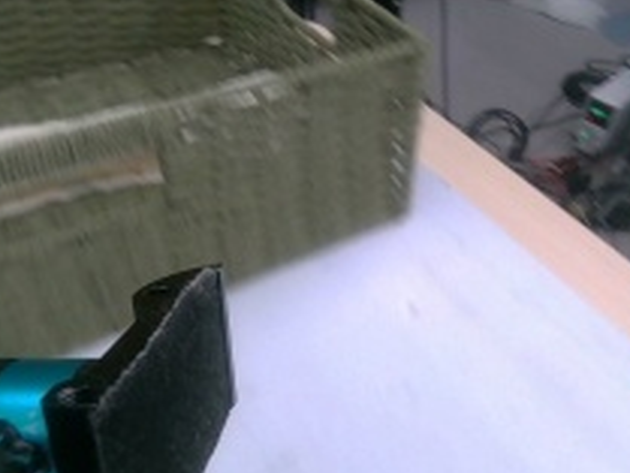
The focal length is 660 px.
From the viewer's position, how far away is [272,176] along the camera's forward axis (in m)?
0.351

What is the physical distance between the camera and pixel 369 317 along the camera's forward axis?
14.45 inches

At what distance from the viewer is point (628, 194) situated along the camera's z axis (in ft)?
4.768

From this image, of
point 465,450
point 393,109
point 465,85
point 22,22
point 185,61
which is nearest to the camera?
point 465,450

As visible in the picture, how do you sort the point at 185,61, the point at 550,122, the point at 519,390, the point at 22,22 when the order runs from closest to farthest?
the point at 519,390, the point at 22,22, the point at 185,61, the point at 550,122

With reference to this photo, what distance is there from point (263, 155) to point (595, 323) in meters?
0.211

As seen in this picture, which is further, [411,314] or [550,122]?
[550,122]

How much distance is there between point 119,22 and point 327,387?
0.343 metres

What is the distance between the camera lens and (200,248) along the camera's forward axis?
354 mm

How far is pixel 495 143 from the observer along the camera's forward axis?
5.465 ft

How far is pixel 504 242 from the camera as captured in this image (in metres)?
0.412

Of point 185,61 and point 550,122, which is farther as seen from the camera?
point 550,122

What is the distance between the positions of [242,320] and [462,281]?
13.1 centimetres

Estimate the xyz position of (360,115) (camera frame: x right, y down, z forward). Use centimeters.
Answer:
(2.5, -6.4, 35.7)

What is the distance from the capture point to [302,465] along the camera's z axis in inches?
11.81

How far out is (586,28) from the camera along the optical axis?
2.212 meters

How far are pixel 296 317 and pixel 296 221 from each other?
0.180ft

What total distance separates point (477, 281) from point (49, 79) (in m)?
0.356

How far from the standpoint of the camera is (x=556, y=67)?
2009mm

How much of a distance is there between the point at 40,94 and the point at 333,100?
0.898 ft

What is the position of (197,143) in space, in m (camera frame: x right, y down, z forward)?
(-0.053, -0.043, 0.316)

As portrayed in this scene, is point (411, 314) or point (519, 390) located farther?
point (411, 314)

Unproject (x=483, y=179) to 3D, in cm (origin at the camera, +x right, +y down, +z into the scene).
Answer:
(12.9, -4.4, 49.0)
